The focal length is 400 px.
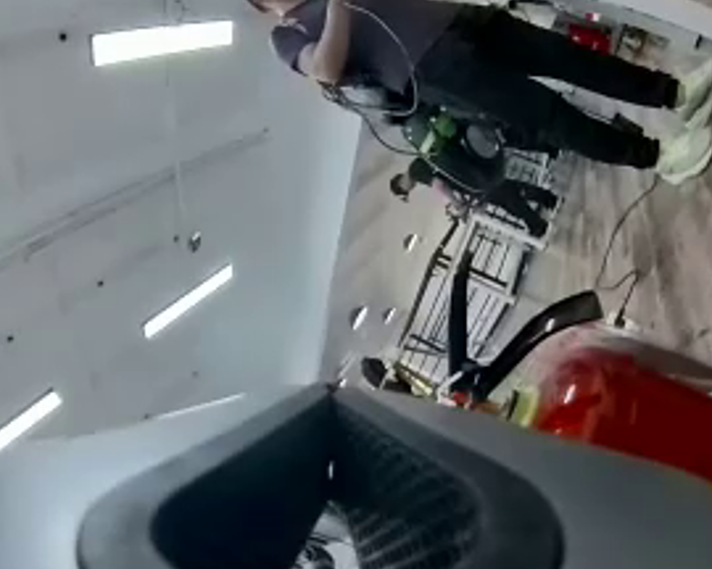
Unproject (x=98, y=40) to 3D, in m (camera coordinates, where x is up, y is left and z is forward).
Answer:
(1.292, 1.443, 1.681)

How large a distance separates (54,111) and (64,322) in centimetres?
214.1

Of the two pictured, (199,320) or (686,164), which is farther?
(199,320)

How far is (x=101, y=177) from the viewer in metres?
2.826

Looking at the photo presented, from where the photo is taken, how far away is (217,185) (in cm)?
422.1

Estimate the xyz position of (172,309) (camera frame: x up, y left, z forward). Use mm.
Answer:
(-280, 1709, 3583)

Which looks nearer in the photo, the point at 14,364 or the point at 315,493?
the point at 315,493

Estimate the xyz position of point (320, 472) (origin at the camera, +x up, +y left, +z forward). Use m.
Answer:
(-0.053, 0.009, 0.109)

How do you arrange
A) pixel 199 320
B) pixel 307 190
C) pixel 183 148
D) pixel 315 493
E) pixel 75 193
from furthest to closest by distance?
pixel 199 320
pixel 307 190
pixel 183 148
pixel 75 193
pixel 315 493

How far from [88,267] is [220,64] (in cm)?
232.6

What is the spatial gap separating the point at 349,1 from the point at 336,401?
44.58 inches

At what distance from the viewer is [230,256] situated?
5.148 metres

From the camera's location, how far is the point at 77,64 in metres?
2.110

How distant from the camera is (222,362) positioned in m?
6.450

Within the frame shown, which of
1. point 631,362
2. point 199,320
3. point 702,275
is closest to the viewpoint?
point 631,362

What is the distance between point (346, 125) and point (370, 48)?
296.8 centimetres

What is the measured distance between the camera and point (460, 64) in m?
0.954

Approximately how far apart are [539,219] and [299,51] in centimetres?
291.5

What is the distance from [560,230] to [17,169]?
4011mm

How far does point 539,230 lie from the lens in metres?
3.419

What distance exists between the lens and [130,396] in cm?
499.1

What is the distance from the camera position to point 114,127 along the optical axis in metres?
2.676

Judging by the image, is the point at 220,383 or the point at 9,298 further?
the point at 220,383
